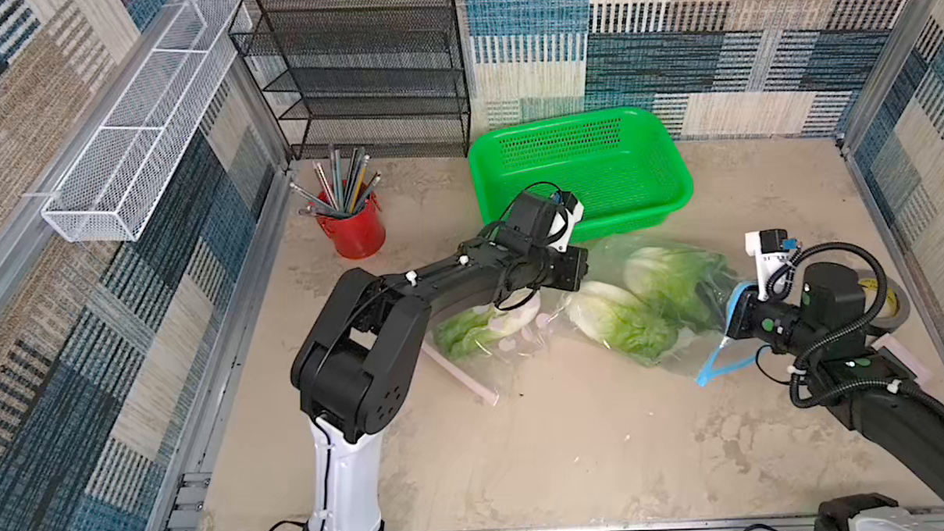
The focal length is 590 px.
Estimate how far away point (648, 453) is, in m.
0.849
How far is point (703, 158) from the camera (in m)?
1.213
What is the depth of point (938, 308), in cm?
100.9
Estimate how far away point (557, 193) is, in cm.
89.3
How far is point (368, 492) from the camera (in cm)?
62.2
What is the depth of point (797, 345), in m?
0.713
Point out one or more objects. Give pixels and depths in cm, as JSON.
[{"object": "coloured pencils bundle", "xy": [354, 192], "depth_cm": 102.3}, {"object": "green plastic basket", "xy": [618, 167], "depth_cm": 119.0}, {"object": "red pencil cup", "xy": [359, 235], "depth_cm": 106.0}]
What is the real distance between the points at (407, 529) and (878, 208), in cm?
102.3
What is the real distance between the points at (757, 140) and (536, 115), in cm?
47.6
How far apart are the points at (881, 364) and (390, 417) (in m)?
0.515
